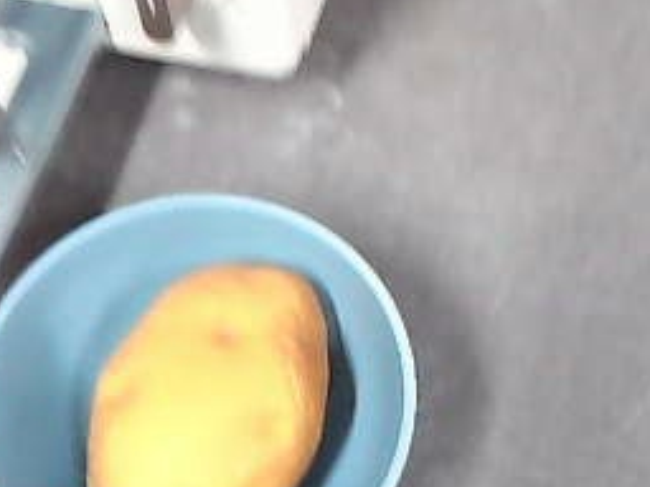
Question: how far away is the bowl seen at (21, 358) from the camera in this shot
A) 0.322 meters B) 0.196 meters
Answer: A

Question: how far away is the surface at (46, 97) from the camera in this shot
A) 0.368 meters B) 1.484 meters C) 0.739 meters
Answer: A

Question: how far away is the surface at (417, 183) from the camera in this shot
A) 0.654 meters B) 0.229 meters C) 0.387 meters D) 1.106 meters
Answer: C

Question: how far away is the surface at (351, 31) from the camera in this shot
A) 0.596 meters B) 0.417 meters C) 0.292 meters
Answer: B

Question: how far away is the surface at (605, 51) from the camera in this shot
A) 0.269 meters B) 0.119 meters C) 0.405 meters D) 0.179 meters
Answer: C

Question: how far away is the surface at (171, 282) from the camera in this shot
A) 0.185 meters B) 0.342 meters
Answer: B

